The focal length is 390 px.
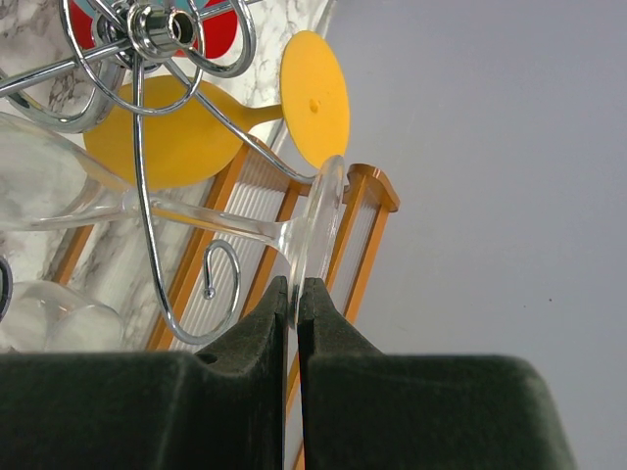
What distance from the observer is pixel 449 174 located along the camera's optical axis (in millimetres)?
599

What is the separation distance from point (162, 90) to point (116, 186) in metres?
0.118

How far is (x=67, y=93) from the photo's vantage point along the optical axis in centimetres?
40.7

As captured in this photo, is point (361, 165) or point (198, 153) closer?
point (198, 153)

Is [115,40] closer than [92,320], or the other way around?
[115,40]

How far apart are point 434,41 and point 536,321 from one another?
0.515 meters

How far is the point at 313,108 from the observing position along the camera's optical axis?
0.217m

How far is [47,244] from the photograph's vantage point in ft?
1.384

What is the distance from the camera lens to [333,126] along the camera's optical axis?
0.233m

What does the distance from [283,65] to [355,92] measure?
0.582 metres

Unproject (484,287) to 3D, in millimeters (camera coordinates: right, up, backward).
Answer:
(230, -69, -522)

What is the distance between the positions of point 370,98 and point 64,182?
0.639 meters

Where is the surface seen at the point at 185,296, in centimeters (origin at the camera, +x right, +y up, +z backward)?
(-13.4, -6.2, -39.9)

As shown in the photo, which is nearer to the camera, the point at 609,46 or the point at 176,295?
the point at 176,295

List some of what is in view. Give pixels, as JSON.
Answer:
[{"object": "silver wine glass rack", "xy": [157, 27]}, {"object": "clear wine glass", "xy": [323, 210]}]

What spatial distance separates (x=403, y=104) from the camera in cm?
67.8

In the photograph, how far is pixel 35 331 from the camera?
25.1cm

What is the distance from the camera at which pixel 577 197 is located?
0.515m
